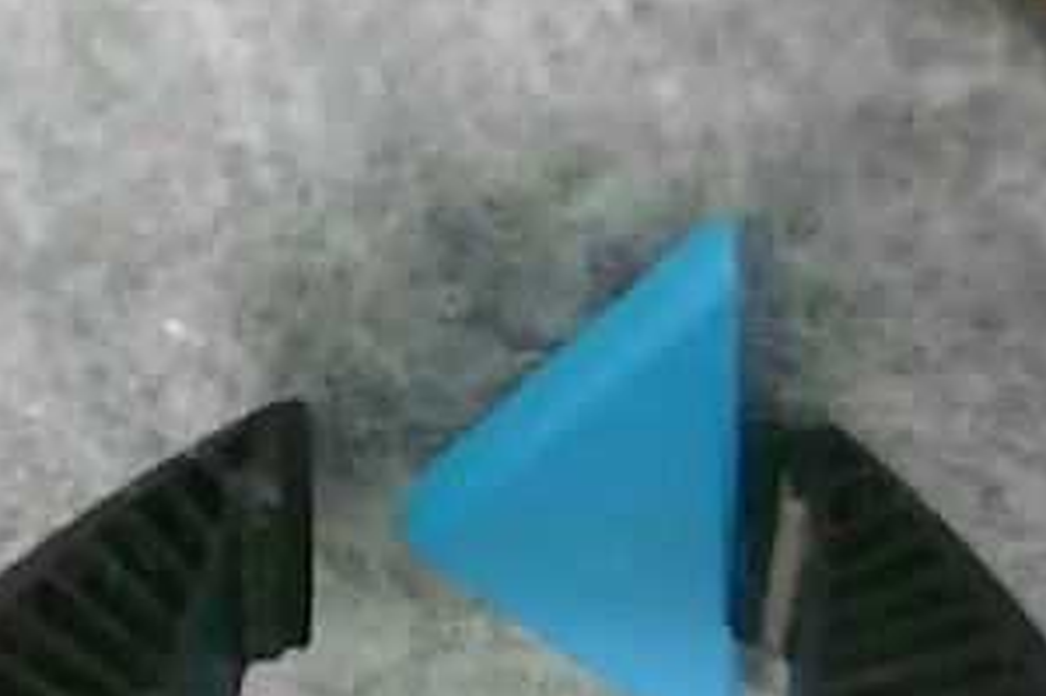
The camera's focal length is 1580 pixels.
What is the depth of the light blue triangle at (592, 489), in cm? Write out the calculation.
Real span ≈ 2.5 cm
Edge pixels: (407, 489), (739, 489)
Span in pixels = 739 - 407 = 332 px
Depth = focal length * real span / span in pixels = 1580 * 2.5 / 332 = 11.9 cm
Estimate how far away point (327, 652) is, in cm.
13.1
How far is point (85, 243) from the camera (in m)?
0.12
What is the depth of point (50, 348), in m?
0.12
